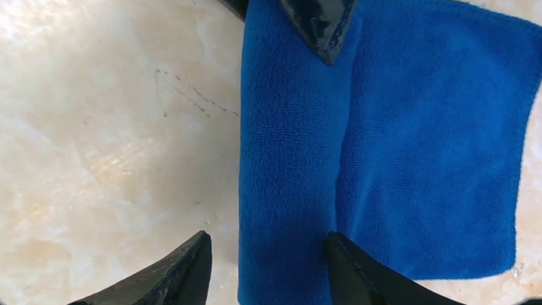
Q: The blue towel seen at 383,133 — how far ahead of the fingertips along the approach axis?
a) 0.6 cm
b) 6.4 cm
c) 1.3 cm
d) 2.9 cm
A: b) 6.4 cm
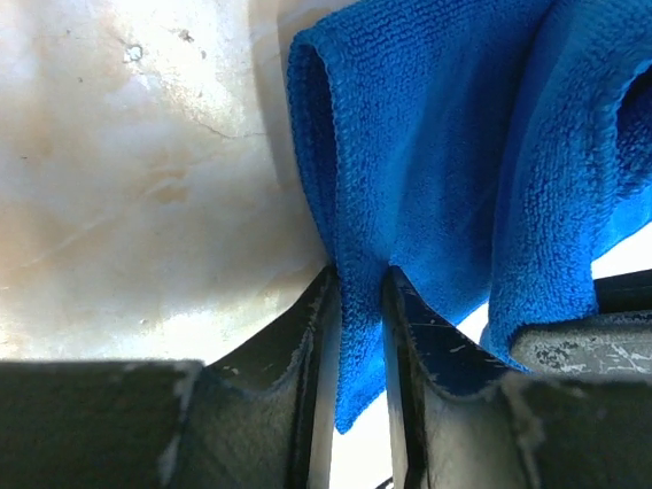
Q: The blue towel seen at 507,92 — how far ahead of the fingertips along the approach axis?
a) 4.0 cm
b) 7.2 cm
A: a) 4.0 cm
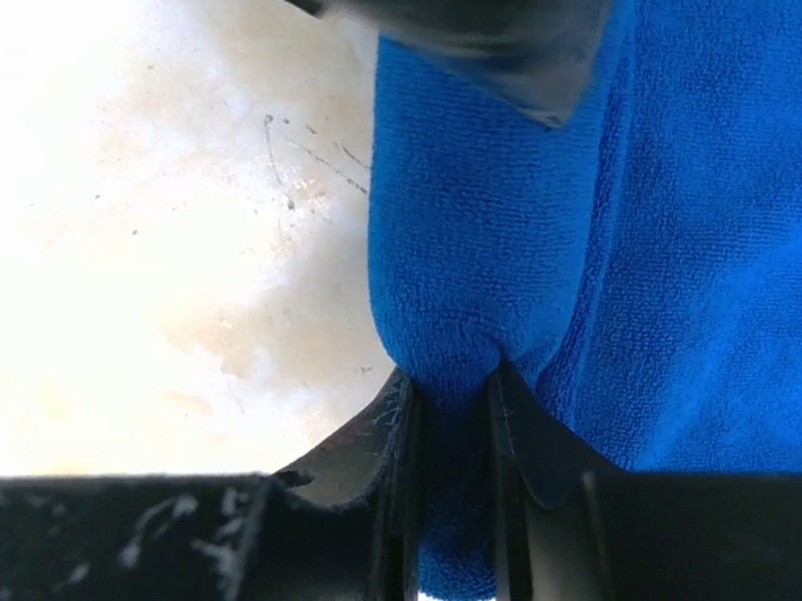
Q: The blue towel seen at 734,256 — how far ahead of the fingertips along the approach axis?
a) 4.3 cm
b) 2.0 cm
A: b) 2.0 cm
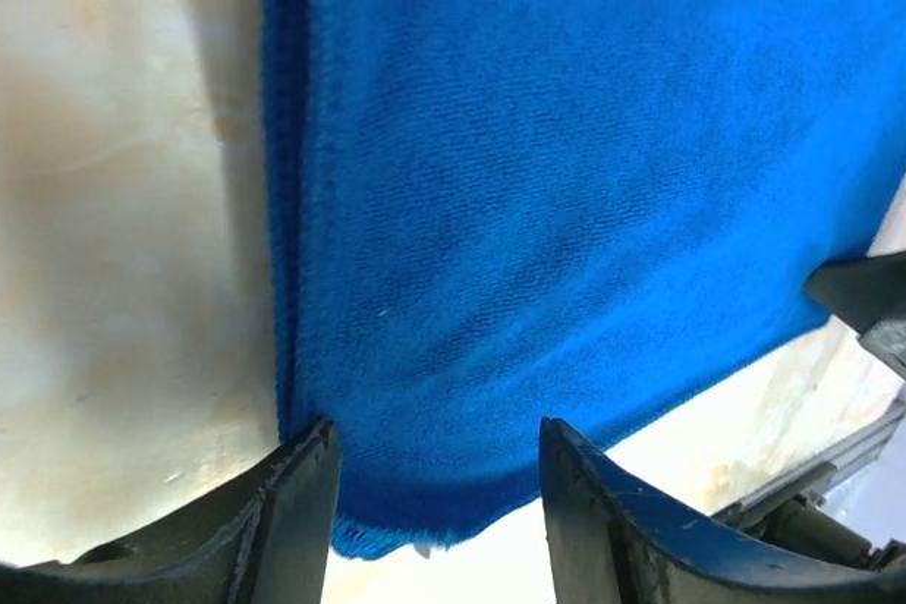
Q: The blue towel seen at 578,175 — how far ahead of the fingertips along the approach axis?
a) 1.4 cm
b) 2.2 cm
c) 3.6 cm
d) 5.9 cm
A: d) 5.9 cm
